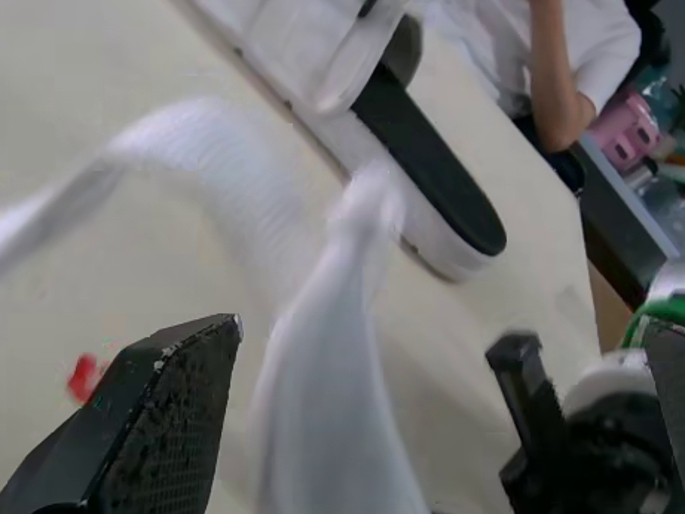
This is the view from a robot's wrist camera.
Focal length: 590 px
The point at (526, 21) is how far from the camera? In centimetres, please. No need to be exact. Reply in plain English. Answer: It's roughly 106 centimetres from the lens.
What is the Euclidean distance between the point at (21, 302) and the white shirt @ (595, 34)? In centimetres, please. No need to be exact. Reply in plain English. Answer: Best guess: 119 centimetres.
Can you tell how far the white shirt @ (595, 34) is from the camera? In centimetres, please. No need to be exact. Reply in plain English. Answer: 110 centimetres, roughly.
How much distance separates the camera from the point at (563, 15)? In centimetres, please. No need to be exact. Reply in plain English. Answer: The point at (563, 15) sits about 98 centimetres away.
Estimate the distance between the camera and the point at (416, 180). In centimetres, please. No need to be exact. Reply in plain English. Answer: 29 centimetres, roughly.
